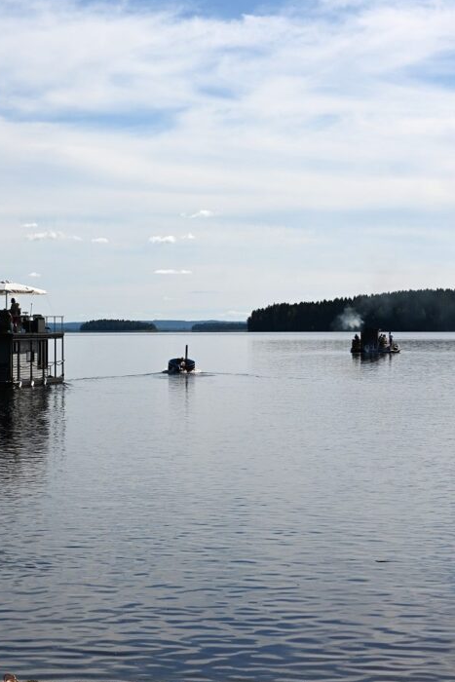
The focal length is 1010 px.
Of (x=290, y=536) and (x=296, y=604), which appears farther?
(x=290, y=536)

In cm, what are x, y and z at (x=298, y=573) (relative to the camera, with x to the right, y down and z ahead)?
(143, 466, 2008)

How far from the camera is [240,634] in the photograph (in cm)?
1576

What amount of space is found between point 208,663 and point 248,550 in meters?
8.09

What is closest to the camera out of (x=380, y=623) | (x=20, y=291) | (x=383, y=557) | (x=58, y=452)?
(x=380, y=623)

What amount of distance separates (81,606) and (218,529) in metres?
7.88

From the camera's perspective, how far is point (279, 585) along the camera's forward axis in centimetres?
1909

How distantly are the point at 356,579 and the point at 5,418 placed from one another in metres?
42.3

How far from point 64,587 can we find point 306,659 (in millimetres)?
6056

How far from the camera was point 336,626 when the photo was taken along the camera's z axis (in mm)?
16277

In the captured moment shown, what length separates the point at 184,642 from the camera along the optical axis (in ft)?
50.4

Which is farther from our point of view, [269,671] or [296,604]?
[296,604]

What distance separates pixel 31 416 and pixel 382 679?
1925 inches

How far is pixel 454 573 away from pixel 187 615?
6166 millimetres

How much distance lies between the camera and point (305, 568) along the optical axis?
67.3ft

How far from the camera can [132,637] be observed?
51.1 feet

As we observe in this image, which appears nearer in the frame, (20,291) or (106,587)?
(106,587)

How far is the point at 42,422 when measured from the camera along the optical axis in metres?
56.8

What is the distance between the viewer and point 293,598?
59.3 ft

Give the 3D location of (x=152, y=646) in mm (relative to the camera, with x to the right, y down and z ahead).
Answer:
(-1139, 4643, 15129)

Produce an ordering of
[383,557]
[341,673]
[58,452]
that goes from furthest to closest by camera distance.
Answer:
[58,452], [383,557], [341,673]

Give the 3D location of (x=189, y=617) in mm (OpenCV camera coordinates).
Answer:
(-640, 4658, 16814)

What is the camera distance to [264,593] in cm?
1839
